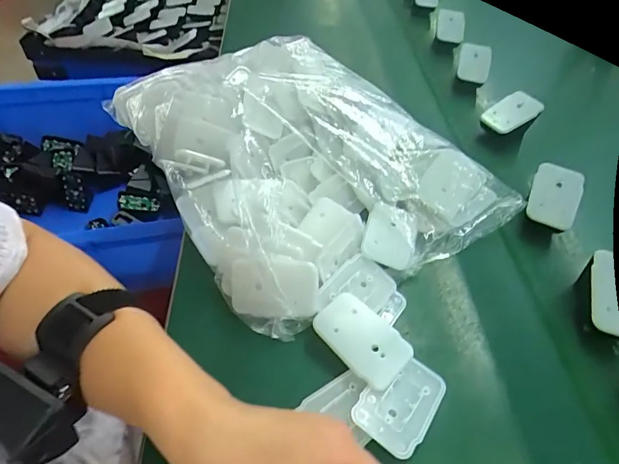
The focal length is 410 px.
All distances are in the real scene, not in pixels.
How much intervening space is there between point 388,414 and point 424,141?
241 mm

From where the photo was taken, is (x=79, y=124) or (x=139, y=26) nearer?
(x=79, y=124)

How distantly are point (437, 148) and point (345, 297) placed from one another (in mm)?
176

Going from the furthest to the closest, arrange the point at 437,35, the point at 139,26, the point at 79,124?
the point at 139,26 → the point at 79,124 → the point at 437,35

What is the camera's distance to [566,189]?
1.240 ft

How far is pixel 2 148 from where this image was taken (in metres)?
0.680

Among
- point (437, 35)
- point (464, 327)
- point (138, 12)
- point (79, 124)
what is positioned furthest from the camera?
point (138, 12)

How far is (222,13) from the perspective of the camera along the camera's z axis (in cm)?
89.6

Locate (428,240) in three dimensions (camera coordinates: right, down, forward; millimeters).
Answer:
(103, 7, 355)

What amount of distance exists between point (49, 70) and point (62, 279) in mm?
798

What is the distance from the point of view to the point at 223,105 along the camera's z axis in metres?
0.374

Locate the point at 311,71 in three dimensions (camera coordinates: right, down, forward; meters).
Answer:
(0.002, -0.166, 0.421)

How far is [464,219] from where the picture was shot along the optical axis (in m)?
0.370

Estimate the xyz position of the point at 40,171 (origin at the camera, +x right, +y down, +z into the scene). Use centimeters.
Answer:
(-45.3, -10.2, 68.9)

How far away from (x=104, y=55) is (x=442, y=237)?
81.9 cm

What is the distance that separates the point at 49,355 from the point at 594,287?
383 mm

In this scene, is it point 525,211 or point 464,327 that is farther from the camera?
point 525,211

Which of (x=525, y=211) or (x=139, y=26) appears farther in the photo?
(x=139, y=26)

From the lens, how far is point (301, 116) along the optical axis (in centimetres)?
41.0

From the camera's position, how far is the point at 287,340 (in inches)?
12.13

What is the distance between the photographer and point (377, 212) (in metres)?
0.367

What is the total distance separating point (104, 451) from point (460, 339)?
30.4cm

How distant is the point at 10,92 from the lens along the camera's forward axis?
0.684 meters
